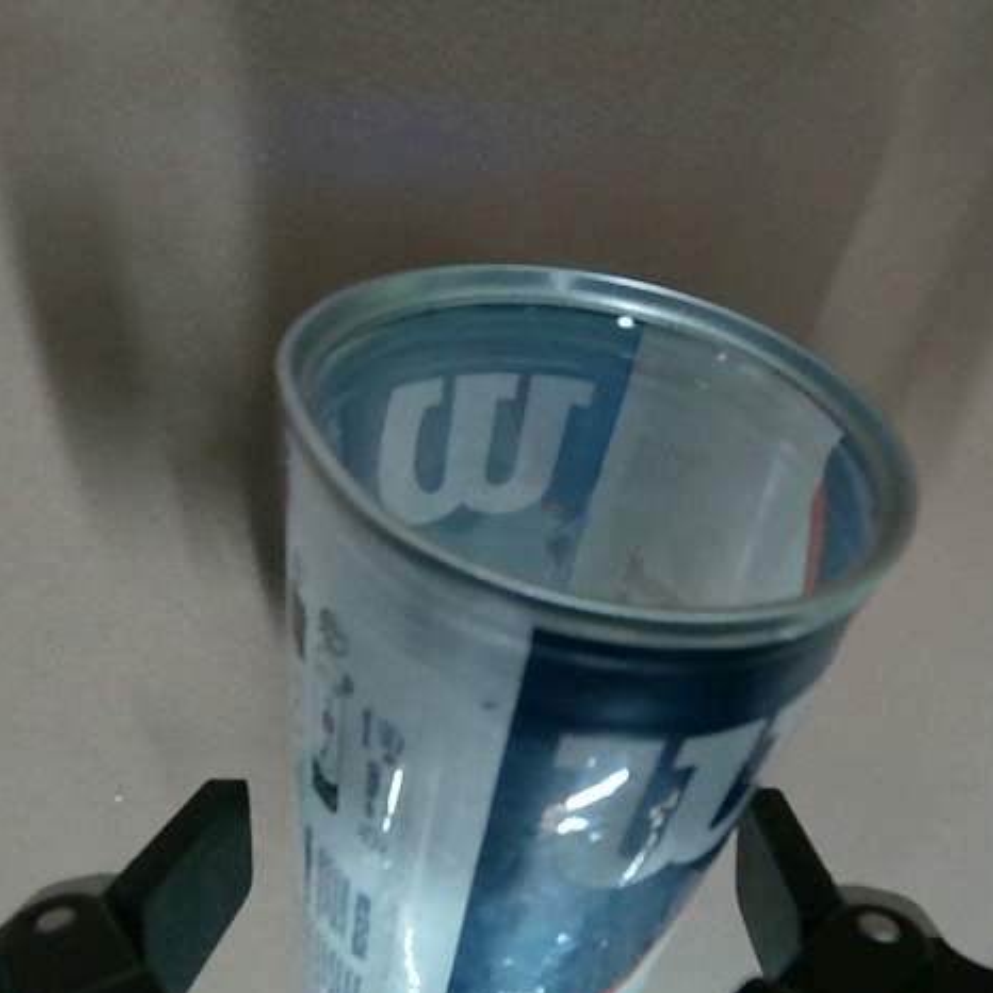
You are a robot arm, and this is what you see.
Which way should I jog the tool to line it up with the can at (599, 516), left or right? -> Going by the photo, right.
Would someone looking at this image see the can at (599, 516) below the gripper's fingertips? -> No.
